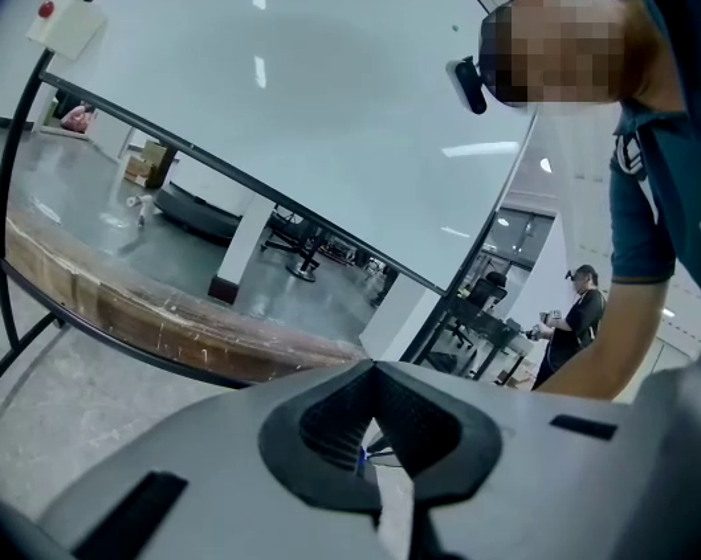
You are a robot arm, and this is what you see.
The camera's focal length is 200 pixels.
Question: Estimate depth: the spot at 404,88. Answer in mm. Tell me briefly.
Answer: The spot at 404,88 appears at a camera distance of 286 millimeters.

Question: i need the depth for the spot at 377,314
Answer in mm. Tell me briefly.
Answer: The z-distance from the camera to the spot at 377,314 is 1174 millimeters.

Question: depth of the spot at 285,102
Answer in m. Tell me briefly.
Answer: In camera coordinates, the spot at 285,102 has a depth of 0.246 meters.

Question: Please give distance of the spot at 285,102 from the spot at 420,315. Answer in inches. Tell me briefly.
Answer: As the crow flies, the spot at 285,102 to the spot at 420,315 is 37.9 inches.

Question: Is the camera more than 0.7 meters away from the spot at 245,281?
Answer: yes

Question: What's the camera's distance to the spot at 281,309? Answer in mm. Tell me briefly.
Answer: From the lens, the spot at 281,309 is about 1095 millimeters away.

